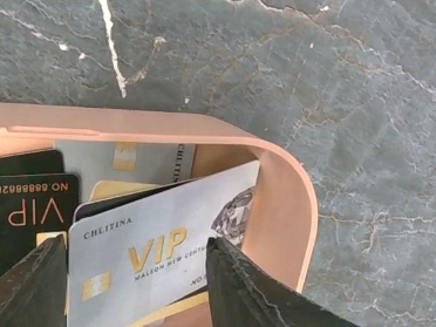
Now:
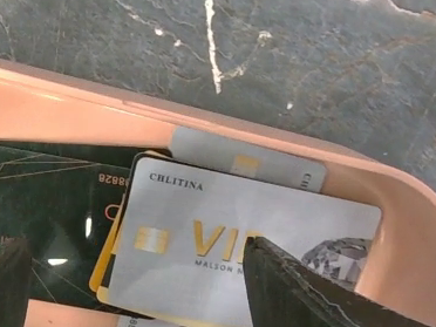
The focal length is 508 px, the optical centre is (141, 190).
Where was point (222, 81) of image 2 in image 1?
[126, 86]
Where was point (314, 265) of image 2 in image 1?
[220, 227]
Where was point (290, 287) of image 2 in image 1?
[236, 288]
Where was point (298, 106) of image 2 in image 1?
[193, 99]
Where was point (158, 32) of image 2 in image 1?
[63, 47]
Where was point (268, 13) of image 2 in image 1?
[161, 20]
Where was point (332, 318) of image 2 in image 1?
on the gripper
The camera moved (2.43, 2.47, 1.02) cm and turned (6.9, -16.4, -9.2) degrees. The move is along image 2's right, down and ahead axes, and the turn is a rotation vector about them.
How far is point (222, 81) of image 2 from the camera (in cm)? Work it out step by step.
Same point in image 1: (126, 86)
Lens distortion: small
Without the rotation = (126, 86) rotated by (-6.9, 16.4, 9.2) degrees = (285, 157)
Shift in y = 157 − 81 = 76 px
Pixels from centre = 157 − 190 = -33 px
Depth = (focal length × move down − pixels from centre × move ahead) ÷ shift = (508 × 2.47 − (-33) × 1.02) ÷ 76 = (1254.76 − (-33.66)) ÷ 76 = 1288.42 ÷ 76 = 17.0 cm
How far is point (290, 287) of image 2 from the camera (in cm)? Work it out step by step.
Same point in image 1: (236, 288)
Lens distortion: small
Without the rotation = (236, 288) rotated by (-6.9, 16.4, 9.2) degrees = (380, 396)
Shift in y = 396 − 287 = 109 px
Pixels from centre = 396 − 190 = 206 px
Depth = (focal length × move down − pixels from centre × move ahead) ÷ shift = (508 × 2.47 − 206 × 1.02) ÷ 109 = (1254.76 − 210.12) ÷ 109 = 1044.64 ÷ 109 = 9.6 cm
